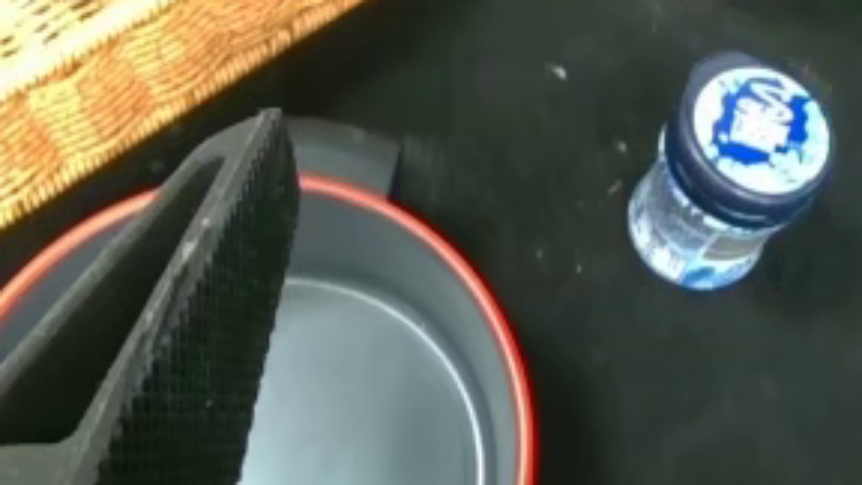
**Give me the width of the blue cap at column 749, row 133, please. Tell me briefly.**
The width of the blue cap at column 749, row 133 is 4.5 centimetres.

